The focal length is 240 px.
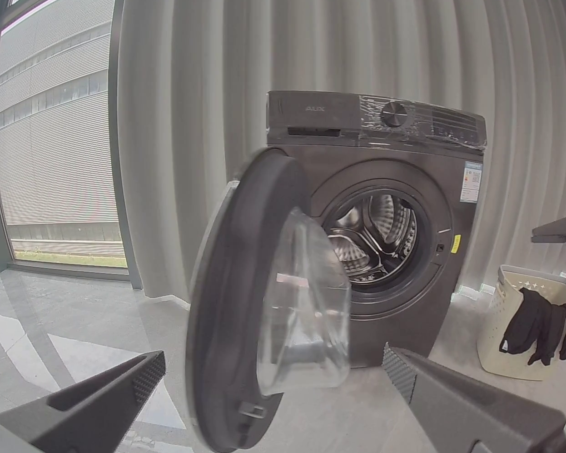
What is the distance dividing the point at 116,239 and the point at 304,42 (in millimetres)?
1492

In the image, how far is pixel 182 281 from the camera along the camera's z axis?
1040mm

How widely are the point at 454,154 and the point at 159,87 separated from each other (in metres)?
1.060

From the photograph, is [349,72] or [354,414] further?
[349,72]

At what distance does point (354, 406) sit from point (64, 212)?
194.2cm

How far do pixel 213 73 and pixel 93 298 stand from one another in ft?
4.206

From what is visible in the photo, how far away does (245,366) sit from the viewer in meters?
0.191

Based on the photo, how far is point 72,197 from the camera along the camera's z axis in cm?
119.1

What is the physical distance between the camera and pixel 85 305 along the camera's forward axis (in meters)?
0.970

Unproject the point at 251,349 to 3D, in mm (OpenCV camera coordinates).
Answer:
(-28, 115, 203)

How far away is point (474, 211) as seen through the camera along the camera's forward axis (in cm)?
56.3

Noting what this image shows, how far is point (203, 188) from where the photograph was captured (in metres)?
0.968

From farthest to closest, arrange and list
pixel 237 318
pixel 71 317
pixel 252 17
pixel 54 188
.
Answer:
pixel 54 188, pixel 71 317, pixel 252 17, pixel 237 318

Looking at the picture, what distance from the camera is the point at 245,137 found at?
92.2 centimetres

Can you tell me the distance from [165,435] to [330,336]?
0.615 metres

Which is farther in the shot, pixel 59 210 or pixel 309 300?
pixel 59 210

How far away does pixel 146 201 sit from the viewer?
0.957 m

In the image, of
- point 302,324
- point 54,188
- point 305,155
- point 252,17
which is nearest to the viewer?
point 302,324

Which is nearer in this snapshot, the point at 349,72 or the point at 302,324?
the point at 302,324

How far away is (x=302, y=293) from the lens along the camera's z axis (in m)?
0.261

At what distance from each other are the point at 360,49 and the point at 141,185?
1115 millimetres

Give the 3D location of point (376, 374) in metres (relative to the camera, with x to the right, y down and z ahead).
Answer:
(0.333, 0.514, 0.710)

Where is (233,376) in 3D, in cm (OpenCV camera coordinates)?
(-4.0, 12.6, 17.3)
